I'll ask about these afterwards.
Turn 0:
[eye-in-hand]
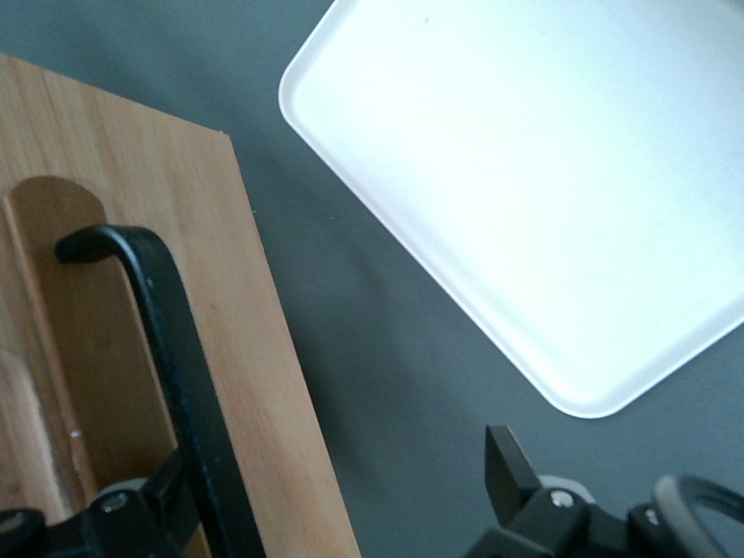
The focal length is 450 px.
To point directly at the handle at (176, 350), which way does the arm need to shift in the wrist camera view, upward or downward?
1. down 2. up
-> 2
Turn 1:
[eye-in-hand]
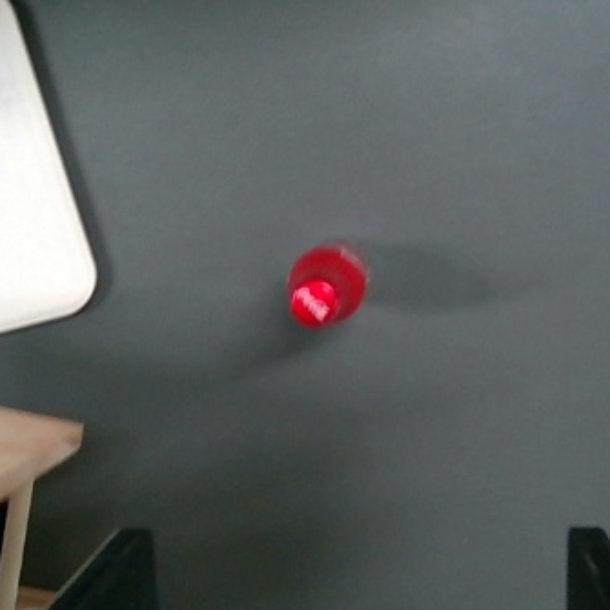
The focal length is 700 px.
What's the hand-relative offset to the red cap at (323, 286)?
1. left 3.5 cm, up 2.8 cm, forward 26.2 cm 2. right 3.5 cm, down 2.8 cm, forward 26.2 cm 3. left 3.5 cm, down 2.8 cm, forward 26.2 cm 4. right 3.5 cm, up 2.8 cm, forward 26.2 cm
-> 1
